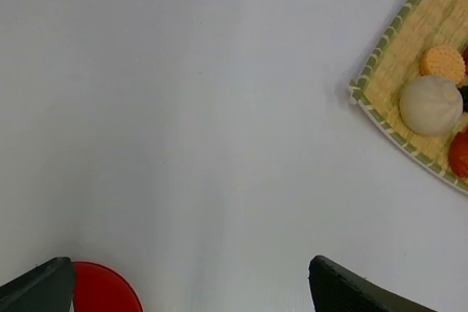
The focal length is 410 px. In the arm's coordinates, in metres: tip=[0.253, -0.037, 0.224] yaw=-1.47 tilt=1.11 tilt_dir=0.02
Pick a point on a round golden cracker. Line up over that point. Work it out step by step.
Round golden cracker: pixel (443, 62)
Going straight down, the gripper lands at: (152, 291)
Offset right in the picture ≈ 0.294 m
Offset up in the picture ≈ 0.234 m
Picture right, in the arm's axes = (cos(yaw), sin(yaw)) = (cos(-1.47), sin(-1.47)) = (0.101, -0.995)
Picture up, in the arm's axes = (-sin(yaw), cos(yaw)) = (0.995, 0.101)
Move = offset right · picture right + offset up · picture up = 0.294 · (0.101, -0.995) + 0.234 · (0.995, 0.101) = (0.263, -0.269) m
Goal = tip + move = (0.253, -0.037) + (0.263, -0.269) = (0.516, -0.306) m
Length of the move = √(0.263² + (-0.269)²) = 0.376 m
Already lined up (within 0.02 m)? 0.376 ≥ 0.02, so no
